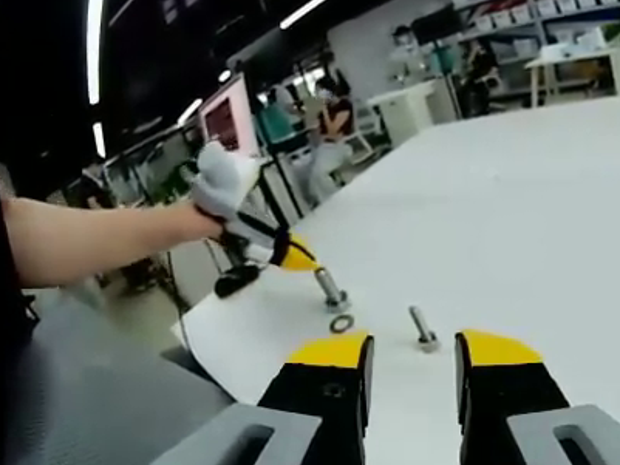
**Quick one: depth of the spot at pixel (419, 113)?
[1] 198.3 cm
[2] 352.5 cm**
[2] 352.5 cm

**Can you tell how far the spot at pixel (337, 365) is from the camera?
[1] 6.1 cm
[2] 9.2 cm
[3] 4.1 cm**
[2] 9.2 cm

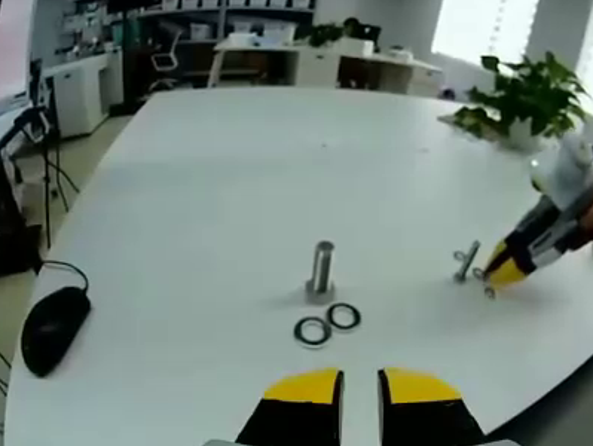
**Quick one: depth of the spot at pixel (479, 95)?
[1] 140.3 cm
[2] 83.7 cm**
[2] 83.7 cm

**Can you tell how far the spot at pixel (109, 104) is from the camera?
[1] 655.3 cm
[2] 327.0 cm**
[2] 327.0 cm

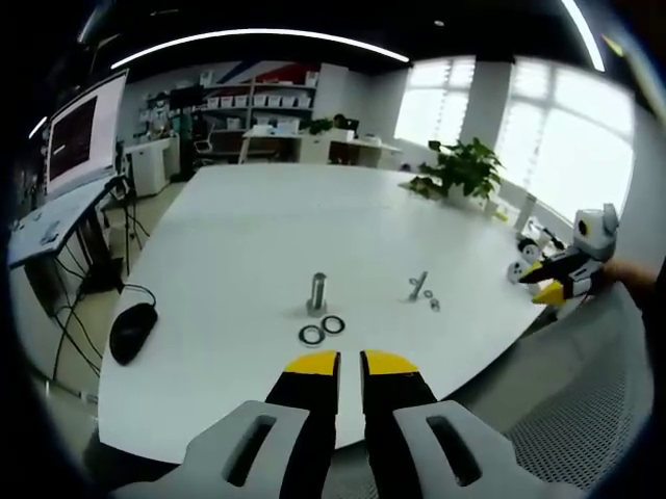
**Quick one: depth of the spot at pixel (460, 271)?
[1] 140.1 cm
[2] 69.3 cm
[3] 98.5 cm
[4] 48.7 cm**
[4] 48.7 cm

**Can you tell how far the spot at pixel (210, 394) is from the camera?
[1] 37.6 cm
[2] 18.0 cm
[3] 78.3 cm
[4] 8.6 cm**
[2] 18.0 cm

